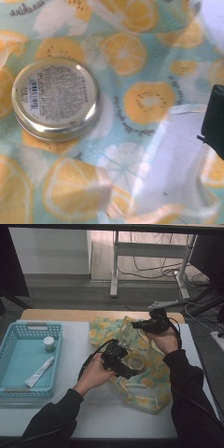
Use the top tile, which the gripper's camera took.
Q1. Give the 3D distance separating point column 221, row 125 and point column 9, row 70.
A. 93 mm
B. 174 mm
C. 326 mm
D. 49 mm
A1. B

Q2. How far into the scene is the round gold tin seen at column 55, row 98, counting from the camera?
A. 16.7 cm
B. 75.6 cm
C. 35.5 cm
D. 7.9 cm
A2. A

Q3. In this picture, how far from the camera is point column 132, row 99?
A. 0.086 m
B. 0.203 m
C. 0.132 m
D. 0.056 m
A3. B

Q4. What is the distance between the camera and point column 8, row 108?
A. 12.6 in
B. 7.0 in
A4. B

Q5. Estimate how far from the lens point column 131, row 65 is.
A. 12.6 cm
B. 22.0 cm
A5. B

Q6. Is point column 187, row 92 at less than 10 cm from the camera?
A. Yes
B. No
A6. B

